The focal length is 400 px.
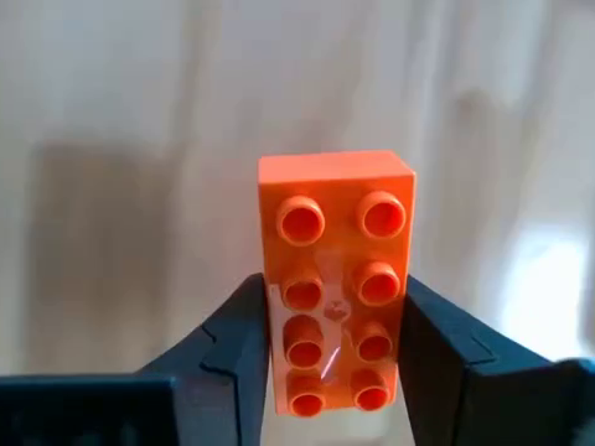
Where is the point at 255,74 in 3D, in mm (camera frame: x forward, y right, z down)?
(131, -14, -48)

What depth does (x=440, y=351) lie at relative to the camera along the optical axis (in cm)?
7.1

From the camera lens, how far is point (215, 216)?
13.1 centimetres

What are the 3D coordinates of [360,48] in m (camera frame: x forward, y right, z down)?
(0.143, 0.022, -0.062)

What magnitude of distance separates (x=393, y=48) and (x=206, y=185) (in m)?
0.084

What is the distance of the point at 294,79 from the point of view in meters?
0.136

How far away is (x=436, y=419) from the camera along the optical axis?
0.238ft

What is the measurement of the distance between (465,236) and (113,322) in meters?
0.137

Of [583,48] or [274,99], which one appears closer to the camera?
[274,99]

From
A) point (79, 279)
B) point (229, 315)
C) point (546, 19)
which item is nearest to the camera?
point (229, 315)

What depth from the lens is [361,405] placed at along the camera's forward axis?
9.7cm

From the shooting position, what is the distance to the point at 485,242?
0.172 meters

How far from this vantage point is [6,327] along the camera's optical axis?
0.113 m

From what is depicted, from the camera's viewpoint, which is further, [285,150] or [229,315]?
[285,150]

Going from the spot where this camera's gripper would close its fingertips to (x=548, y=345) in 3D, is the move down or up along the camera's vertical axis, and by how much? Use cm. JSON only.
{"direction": "down", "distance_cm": 3.9}

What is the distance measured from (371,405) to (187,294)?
0.217 feet

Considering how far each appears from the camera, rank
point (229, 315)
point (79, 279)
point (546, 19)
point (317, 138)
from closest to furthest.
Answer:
point (229, 315), point (79, 279), point (317, 138), point (546, 19)

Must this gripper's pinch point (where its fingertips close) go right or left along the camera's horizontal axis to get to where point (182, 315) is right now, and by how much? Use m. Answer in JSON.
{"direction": "left", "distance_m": 0.046}

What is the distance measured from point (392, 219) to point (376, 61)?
0.085 meters

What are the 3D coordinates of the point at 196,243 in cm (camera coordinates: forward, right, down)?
(13.0, -3.3, 0.7)

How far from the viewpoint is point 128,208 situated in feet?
0.399

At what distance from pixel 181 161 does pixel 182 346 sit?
0.073m

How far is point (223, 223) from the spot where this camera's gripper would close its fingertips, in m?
0.044

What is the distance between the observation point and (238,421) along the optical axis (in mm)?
67

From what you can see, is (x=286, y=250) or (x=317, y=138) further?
(x=317, y=138)

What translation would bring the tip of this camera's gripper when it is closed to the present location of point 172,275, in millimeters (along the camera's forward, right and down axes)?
(19, -49, -2)

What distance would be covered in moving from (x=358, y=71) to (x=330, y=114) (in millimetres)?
19
